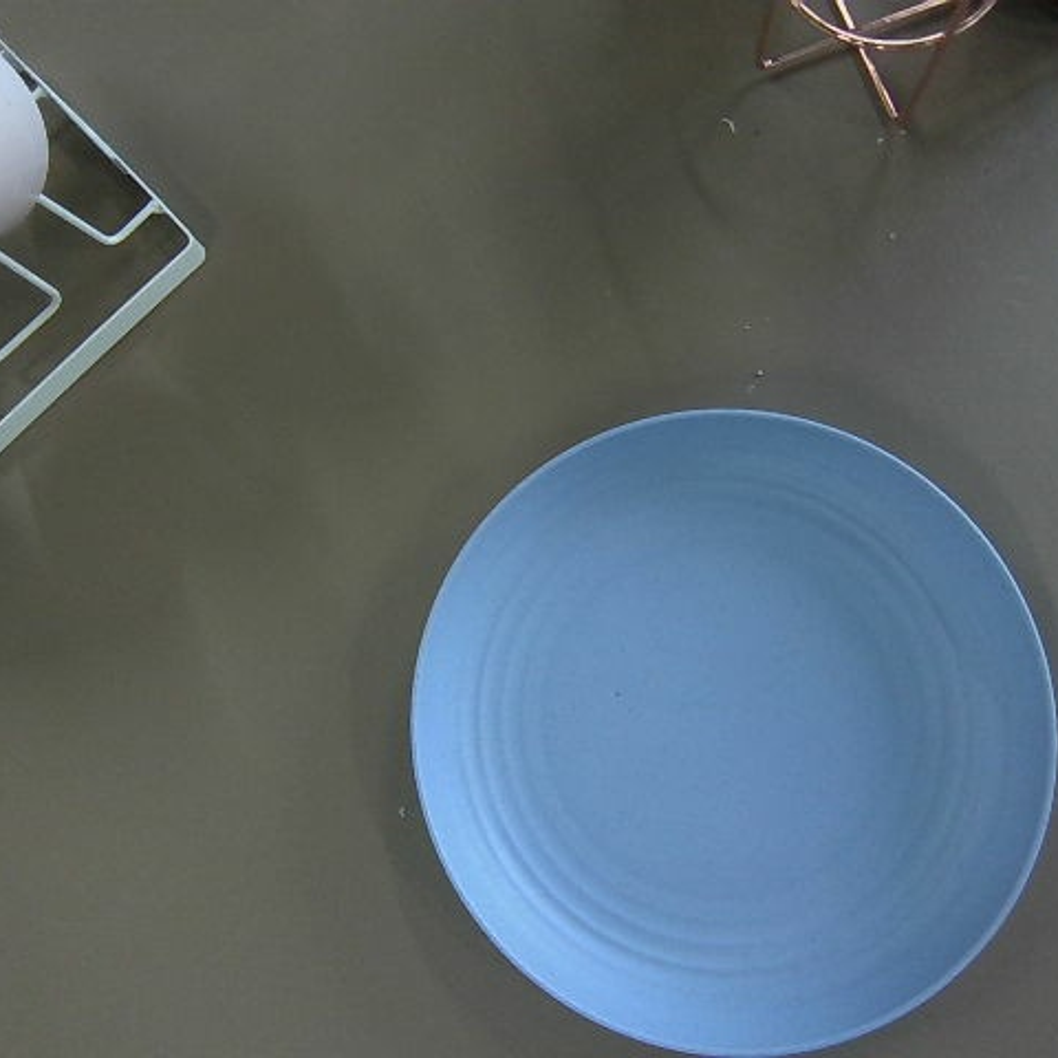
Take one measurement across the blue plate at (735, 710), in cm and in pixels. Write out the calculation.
Physical span: about 22.6 cm
Edges: (413, 732), (1054, 732)
Span in pixels = 1054 - 413 = 641 px
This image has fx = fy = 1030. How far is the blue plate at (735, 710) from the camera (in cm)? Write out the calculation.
Distance from the camera = focal length * physical span / span in pixels = 1030 * 22.6 / 641 = 36.3 cm
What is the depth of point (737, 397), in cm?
40.9
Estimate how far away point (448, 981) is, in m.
0.385
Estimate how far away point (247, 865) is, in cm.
39.8
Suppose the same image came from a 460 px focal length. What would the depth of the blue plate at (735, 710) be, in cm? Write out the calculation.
Distance from the camera = focal length * physical span / span in pixels = 460 * 22.6 / 641 = 16.2 cm
